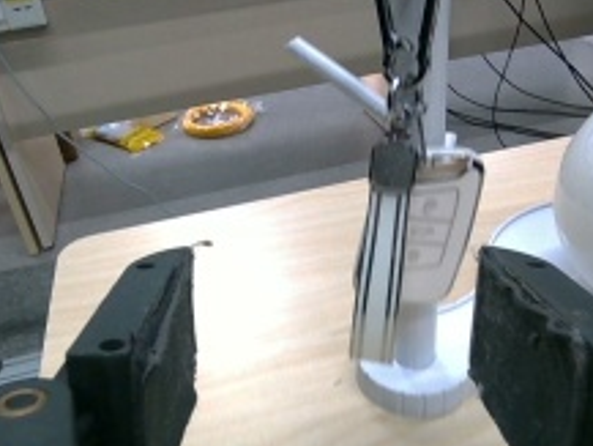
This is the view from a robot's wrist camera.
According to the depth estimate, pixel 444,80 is 0.21 m from the camera.
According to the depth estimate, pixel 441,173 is 0.22 m from the camera.
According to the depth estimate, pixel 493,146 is 1.87 m from the camera.
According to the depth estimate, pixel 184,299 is 0.09 m from the camera.
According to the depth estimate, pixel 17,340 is 1.34 m from the camera.
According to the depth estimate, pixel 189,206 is 1.82 m from the camera.
